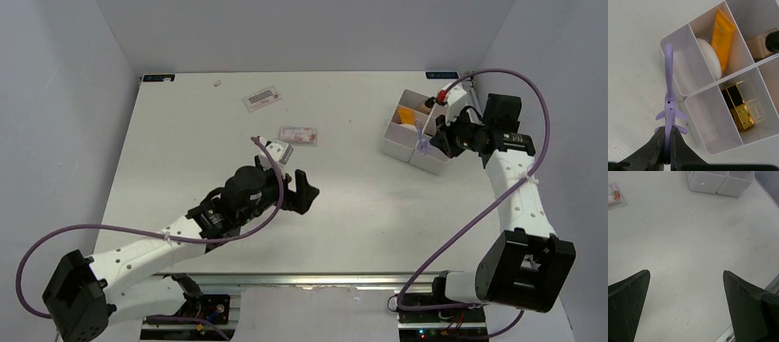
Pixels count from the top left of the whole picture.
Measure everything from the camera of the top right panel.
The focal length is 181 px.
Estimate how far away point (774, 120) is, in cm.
23.9
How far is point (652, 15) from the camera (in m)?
0.342
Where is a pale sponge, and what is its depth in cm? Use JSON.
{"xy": [708, 55], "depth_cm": 25.2}
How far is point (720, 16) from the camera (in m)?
0.244
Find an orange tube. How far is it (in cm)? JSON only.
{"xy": [722, 32], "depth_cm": 24.4}
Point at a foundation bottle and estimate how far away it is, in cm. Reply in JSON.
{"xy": [768, 41], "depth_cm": 21.8}
